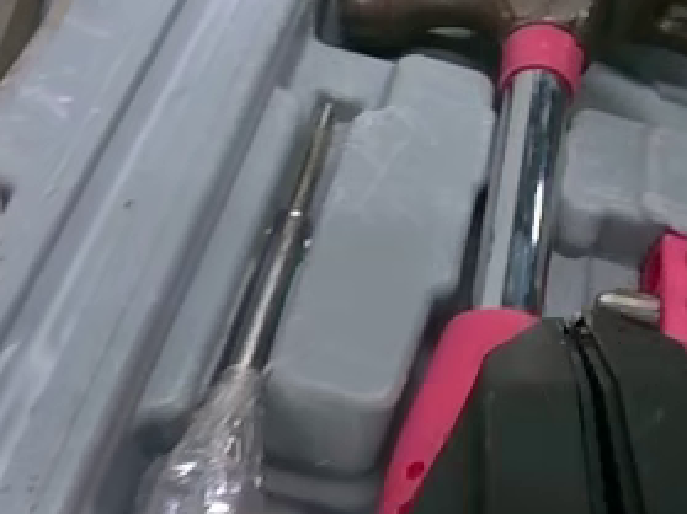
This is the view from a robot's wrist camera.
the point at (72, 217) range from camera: 5 in
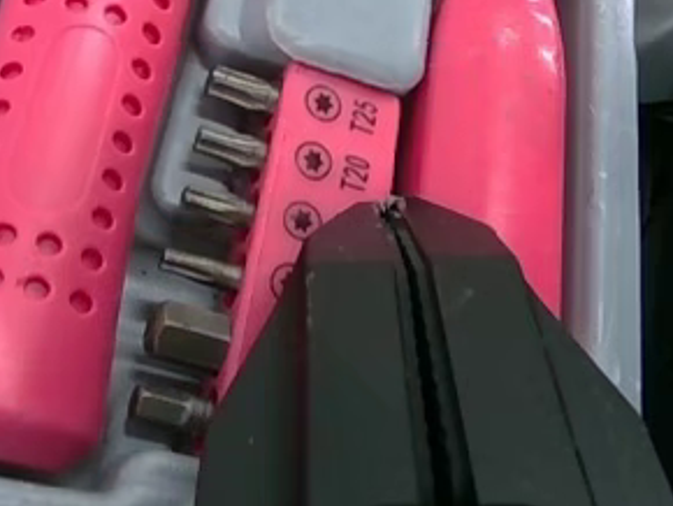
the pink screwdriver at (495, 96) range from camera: 4 in
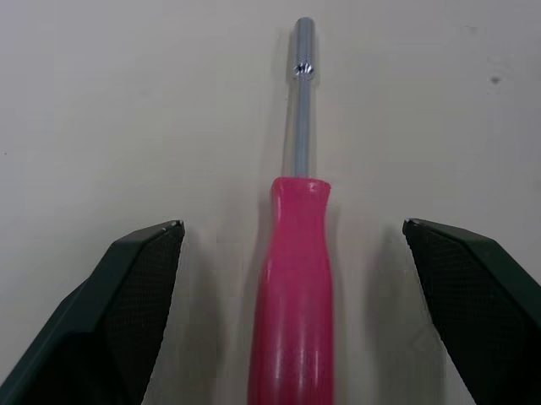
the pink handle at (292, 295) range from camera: 4 in
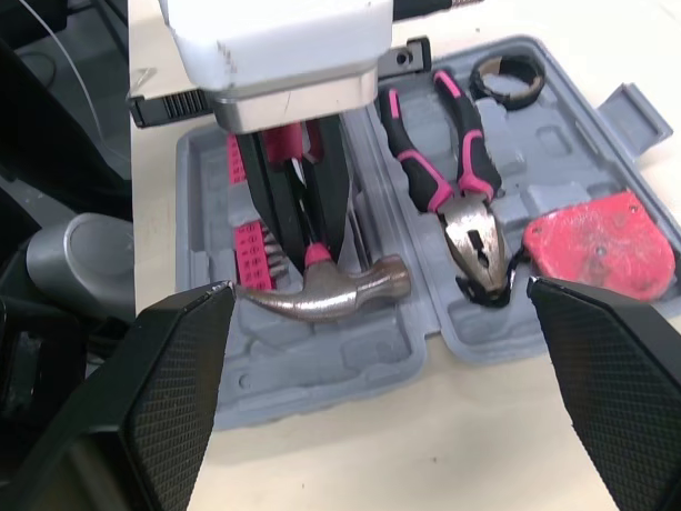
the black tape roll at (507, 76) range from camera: 11 in
